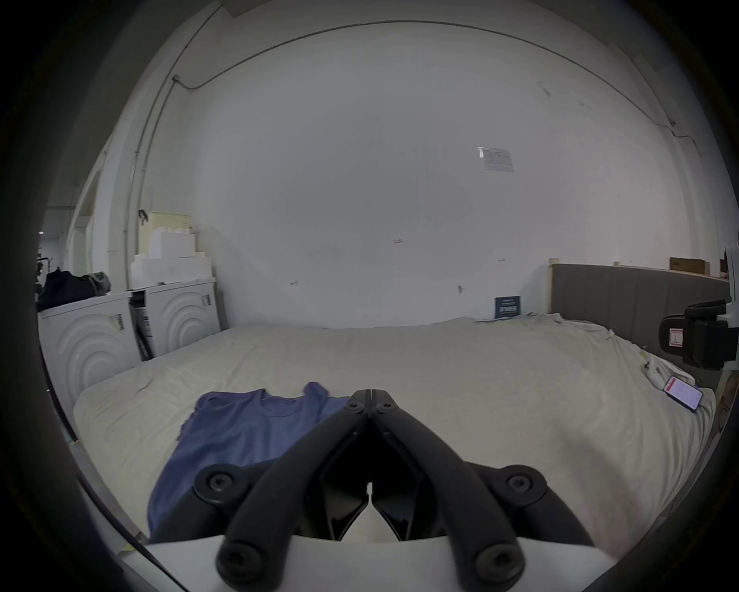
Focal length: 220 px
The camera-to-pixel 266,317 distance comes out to 53.3in.
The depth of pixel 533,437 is 11.3in.
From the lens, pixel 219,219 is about 51.4in away.
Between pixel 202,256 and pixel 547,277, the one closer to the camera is pixel 547,277.
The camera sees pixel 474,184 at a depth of 42.2in.
